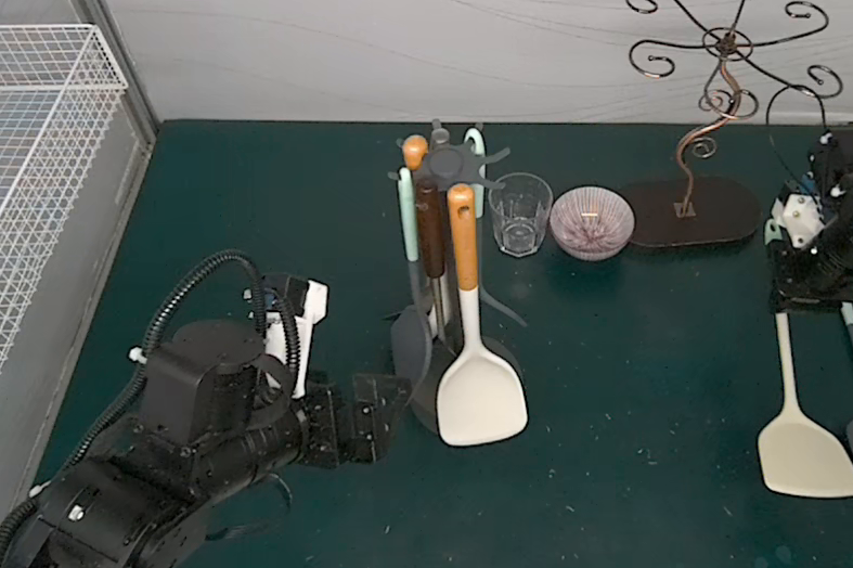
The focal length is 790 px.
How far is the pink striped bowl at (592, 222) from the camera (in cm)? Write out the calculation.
Real span ≈ 11.0 cm
Edges: (563, 194), (620, 251)
Span in pixels = √((620 − 563)² + (251 − 194)²) = 81 px
Distance = focal length × real span ÷ span in pixels = 790 × 11.0 ÷ 81 = 107.3 cm
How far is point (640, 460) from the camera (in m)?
0.901
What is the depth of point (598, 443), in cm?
91.8
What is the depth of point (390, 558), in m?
0.836
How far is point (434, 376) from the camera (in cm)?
80.4
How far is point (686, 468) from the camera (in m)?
0.897
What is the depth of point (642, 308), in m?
1.080
